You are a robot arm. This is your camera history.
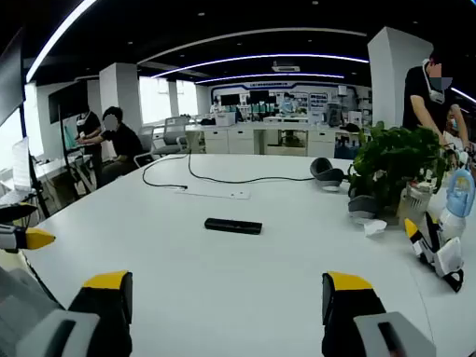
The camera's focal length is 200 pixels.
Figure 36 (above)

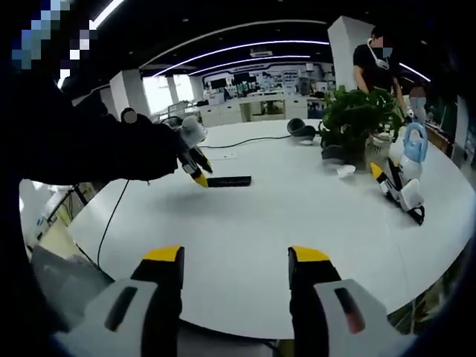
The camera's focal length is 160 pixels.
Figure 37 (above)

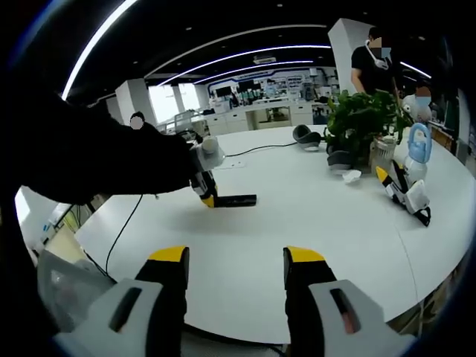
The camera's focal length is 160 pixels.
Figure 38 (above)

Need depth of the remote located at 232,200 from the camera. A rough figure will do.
0.45 m.
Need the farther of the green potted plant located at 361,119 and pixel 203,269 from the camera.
The green potted plant located at 361,119.
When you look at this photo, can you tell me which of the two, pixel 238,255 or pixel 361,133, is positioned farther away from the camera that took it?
Pixel 361,133.
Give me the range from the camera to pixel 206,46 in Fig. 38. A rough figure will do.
2.37 m.
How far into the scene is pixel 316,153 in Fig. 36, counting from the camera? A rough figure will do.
2.39 m.
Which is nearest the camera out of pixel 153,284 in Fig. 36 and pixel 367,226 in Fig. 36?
Pixel 153,284 in Fig. 36.
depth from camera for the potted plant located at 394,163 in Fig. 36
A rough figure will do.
0.42 m.
